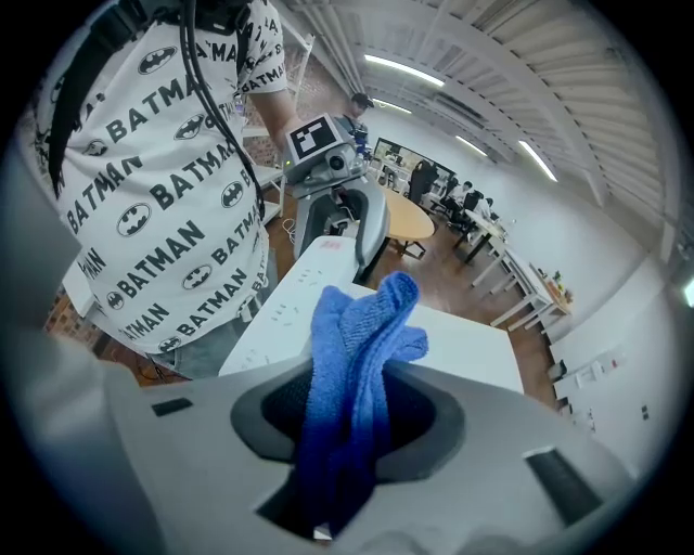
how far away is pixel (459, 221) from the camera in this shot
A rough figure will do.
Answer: 3.43 metres.
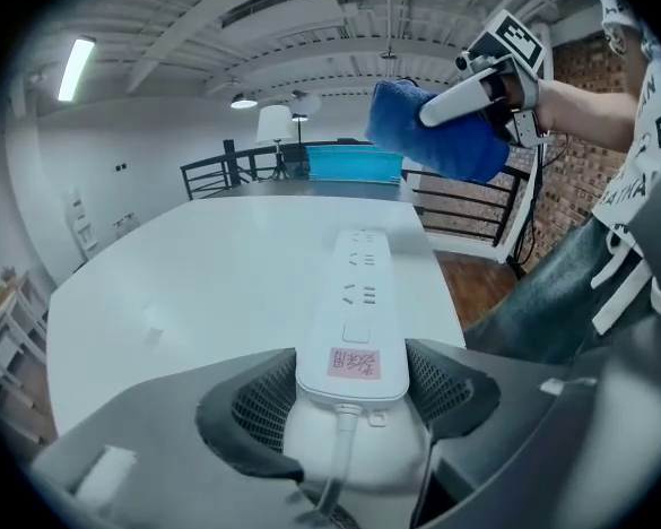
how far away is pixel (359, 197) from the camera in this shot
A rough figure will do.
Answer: 0.44 metres.
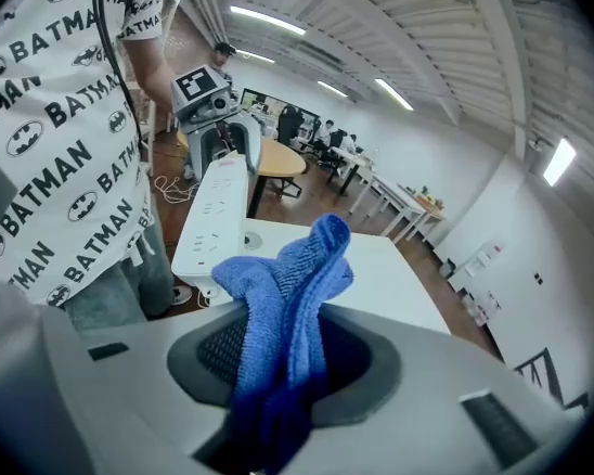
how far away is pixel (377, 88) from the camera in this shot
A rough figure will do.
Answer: 3.53 metres.
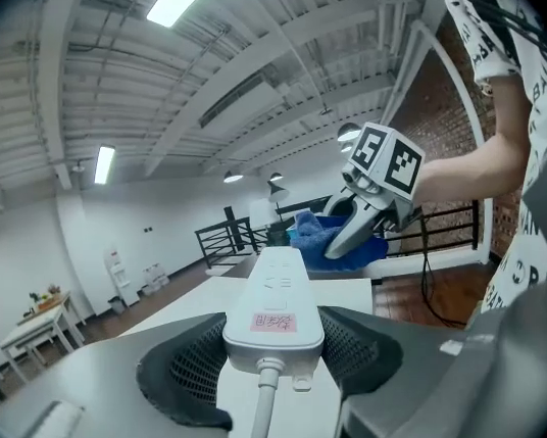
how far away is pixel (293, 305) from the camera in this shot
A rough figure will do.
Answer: 0.09 metres.
